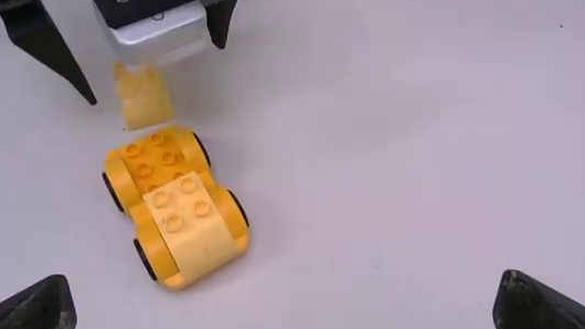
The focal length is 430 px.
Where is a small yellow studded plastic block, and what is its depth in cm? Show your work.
Location: (142, 92)
Edges: (119, 98), (165, 85)
Span in pixels = sqrt((165 - 119)**2 + (98 - 85)**2) = 48 px
Physical span ~ 3.1 cm
Depth = focal length * physical span / span in pixels = 430 * 3.1 / 48 = 27.8 cm
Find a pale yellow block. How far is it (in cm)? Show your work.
Location: (187, 216)
Edges: (169, 183), (212, 270)
Span in pixels = sqrt((212 - 169)**2 + (270 - 183)**2) = 97 px
Physical span ~ 5.3 cm
Depth = focal length * physical span / span in pixels = 430 * 5.3 / 97 = 23.5 cm
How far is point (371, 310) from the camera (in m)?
0.247
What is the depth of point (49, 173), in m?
0.279
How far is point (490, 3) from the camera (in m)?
0.399
